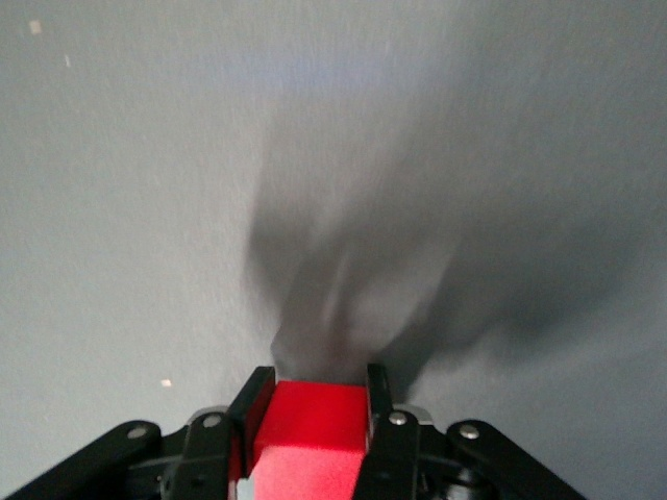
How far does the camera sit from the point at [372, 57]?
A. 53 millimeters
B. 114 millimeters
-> B. 114 millimeters
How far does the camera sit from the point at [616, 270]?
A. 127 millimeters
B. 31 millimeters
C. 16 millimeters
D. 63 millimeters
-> A. 127 millimeters
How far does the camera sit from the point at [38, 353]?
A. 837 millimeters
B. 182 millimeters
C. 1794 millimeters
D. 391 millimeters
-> B. 182 millimeters
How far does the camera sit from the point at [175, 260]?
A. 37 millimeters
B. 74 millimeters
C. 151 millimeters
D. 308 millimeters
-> C. 151 millimeters
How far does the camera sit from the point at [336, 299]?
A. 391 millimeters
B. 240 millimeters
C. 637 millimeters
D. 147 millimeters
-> D. 147 millimeters
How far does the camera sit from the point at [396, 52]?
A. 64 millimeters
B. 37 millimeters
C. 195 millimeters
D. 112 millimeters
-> D. 112 millimeters
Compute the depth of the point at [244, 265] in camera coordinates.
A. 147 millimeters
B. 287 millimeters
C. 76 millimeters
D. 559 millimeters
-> A. 147 millimeters
